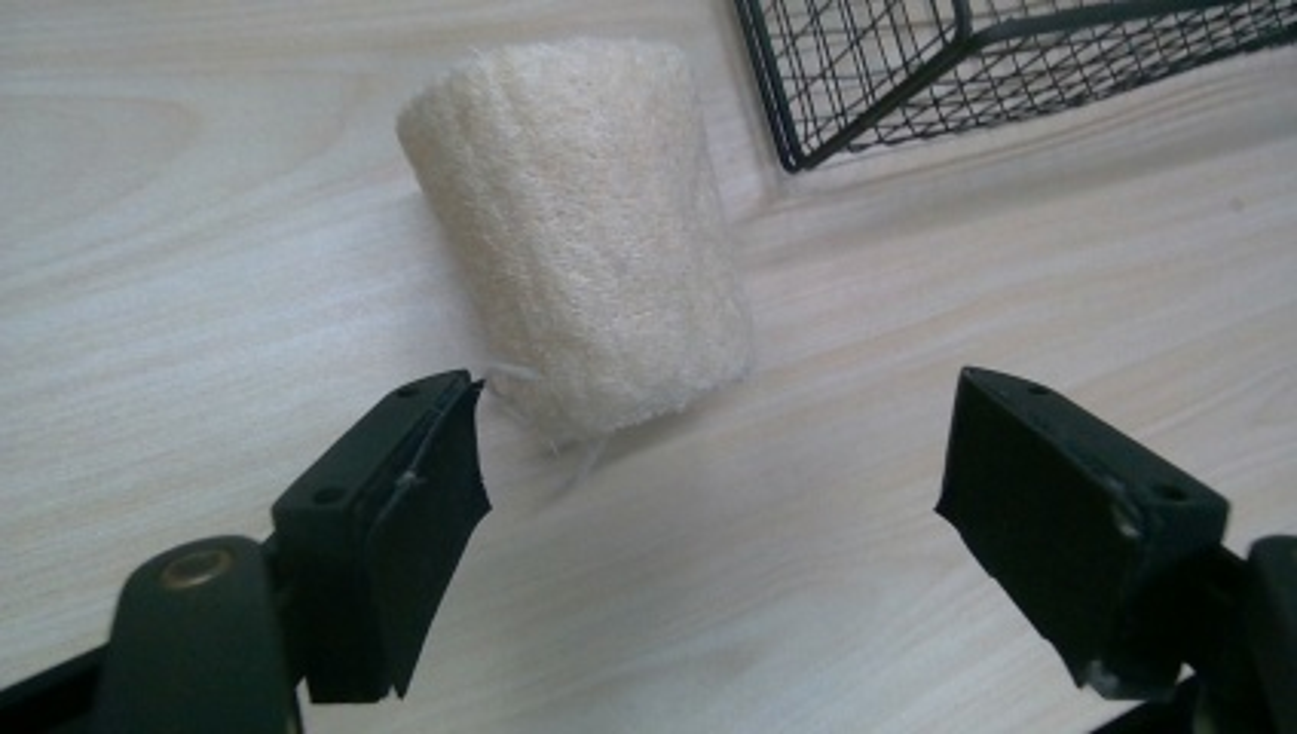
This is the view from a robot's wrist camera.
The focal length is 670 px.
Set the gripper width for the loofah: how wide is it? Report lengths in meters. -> 0.054
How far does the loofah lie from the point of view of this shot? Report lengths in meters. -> 0.121
